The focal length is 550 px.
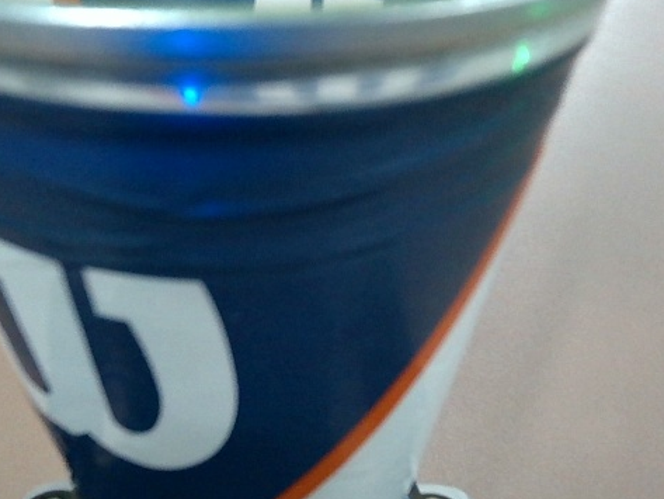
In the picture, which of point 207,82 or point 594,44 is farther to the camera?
point 594,44

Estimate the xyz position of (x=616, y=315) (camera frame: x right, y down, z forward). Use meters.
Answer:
(0.161, 0.038, 0.320)

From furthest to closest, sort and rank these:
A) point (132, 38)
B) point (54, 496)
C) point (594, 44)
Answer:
point (594, 44) > point (54, 496) > point (132, 38)

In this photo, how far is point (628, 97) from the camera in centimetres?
54.6

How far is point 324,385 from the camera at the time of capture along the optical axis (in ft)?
0.21

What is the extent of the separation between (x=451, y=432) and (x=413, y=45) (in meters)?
0.21

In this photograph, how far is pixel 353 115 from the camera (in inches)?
2.62

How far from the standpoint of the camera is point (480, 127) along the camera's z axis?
0.533ft

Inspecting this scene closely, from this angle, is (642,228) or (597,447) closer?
(597,447)

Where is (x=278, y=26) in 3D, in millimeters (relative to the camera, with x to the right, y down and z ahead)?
(-7, -27, 66)

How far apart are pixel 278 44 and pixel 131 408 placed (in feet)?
0.15

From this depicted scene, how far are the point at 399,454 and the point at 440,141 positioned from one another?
4.89 inches

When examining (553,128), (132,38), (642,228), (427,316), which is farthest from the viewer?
(553,128)

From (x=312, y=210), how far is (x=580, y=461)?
239 millimetres

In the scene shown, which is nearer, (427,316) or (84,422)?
(84,422)

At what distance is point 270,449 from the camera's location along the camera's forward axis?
2.52 inches

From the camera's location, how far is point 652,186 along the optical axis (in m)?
0.43

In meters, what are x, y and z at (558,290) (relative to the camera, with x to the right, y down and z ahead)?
(0.134, 0.024, 0.333)

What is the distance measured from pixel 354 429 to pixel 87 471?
37 mm

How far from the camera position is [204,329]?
60 mm

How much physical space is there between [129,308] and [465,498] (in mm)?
204

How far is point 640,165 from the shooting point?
449 mm

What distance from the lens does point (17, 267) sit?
61 millimetres
